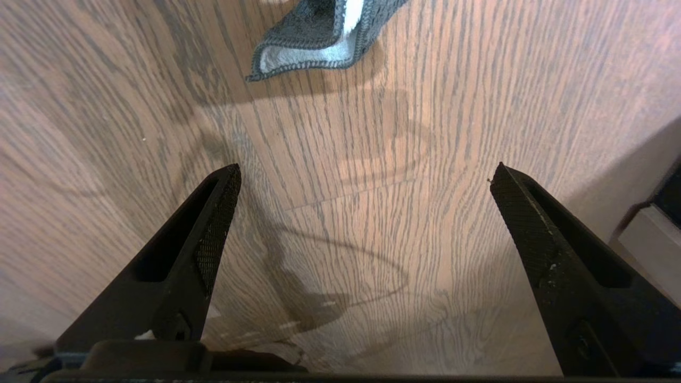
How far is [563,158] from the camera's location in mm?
304

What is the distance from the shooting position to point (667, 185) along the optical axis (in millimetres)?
350

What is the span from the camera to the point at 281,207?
11.24 inches

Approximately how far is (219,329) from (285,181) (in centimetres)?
24.9

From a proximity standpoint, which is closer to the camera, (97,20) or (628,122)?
(97,20)

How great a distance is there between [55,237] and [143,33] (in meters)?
0.189

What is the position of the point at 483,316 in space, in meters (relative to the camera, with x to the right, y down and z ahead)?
(0.229, 0.201, 0.531)

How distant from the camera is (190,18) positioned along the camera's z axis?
178 millimetres

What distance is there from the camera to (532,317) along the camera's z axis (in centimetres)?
58.0

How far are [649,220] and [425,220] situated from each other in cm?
25.0

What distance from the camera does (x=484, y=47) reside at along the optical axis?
0.716 ft

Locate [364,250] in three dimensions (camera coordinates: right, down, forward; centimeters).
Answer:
(2.7, 6.3, 35.0)

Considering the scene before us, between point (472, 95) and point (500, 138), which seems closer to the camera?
point (472, 95)

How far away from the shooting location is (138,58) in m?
0.187

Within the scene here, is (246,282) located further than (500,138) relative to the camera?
Yes

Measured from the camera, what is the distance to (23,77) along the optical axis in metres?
0.183

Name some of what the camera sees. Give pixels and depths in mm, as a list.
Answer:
- cloth (318,37): 155 mm
- pale ledge (646,239): 369 mm

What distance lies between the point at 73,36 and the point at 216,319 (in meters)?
0.317
